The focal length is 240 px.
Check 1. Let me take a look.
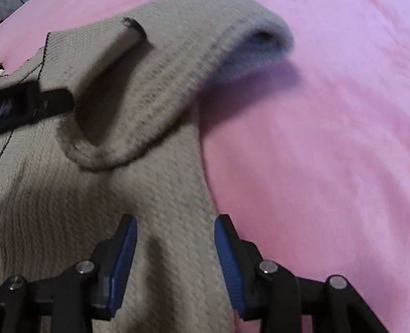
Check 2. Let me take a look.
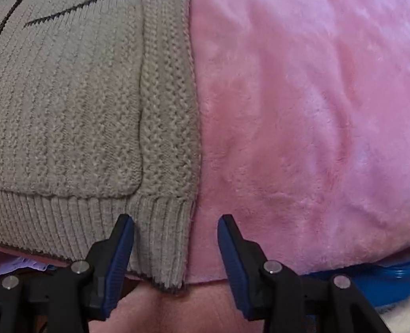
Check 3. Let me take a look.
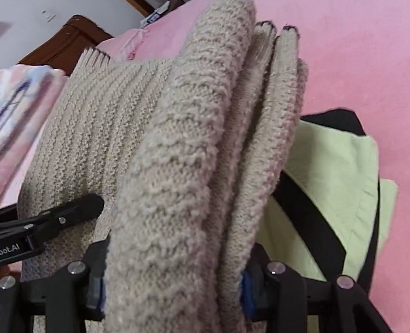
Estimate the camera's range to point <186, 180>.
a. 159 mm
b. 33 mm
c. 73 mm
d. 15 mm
c.
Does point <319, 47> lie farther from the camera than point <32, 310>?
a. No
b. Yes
b.
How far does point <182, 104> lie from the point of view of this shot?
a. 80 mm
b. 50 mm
a.
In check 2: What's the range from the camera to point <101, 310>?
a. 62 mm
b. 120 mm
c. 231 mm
a.
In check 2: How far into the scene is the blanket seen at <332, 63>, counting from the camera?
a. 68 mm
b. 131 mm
b.
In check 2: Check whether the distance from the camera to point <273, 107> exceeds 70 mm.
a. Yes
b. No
a.
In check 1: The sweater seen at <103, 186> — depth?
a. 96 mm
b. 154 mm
b.
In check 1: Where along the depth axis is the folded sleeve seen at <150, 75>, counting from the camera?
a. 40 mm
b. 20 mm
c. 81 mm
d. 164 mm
d.
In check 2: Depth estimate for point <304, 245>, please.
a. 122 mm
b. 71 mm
a.
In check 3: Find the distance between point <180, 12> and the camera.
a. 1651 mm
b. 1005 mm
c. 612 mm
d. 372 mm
b.
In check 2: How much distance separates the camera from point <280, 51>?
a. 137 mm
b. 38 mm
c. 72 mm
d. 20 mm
a.
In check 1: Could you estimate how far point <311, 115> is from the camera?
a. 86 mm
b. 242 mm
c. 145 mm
c.
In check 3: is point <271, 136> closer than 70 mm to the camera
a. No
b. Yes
a.
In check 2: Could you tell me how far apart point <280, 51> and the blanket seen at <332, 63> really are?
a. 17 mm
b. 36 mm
b.
